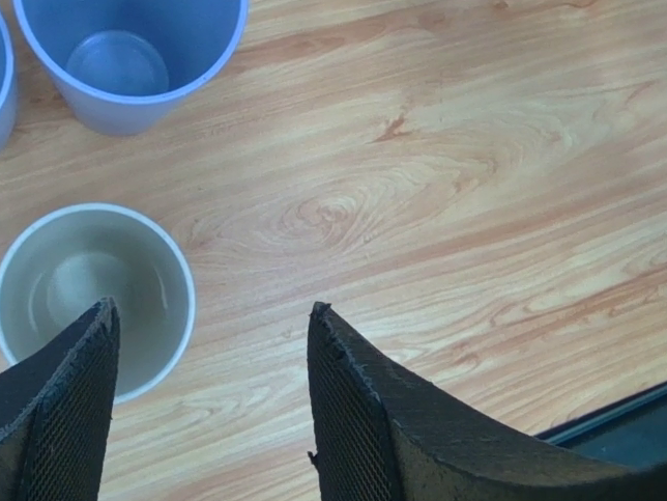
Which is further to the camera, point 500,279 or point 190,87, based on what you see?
point 500,279

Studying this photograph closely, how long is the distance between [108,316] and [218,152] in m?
0.26

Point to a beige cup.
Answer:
(80,274)

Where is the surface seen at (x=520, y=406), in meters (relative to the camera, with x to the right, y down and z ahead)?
(0.111, 0.095, 0.439)

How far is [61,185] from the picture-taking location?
34.5 centimetres

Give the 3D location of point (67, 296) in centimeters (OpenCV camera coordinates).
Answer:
(-14.2, 2.5, 34.2)

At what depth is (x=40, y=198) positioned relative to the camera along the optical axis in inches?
13.40

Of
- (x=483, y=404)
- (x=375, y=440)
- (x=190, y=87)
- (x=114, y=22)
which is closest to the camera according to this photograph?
(x=375, y=440)

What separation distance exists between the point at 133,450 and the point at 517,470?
32.4 cm

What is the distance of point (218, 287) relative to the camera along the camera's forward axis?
1.226 feet

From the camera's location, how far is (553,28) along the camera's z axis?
45.8 centimetres

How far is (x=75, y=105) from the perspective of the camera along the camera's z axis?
0.938 feet

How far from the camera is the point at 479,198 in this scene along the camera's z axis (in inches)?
17.10

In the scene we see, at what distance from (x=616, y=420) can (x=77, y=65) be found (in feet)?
1.29

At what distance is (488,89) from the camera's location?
1.442ft

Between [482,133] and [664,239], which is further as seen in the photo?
[664,239]

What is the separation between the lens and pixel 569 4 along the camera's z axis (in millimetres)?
463

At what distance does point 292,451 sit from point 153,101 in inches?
8.97
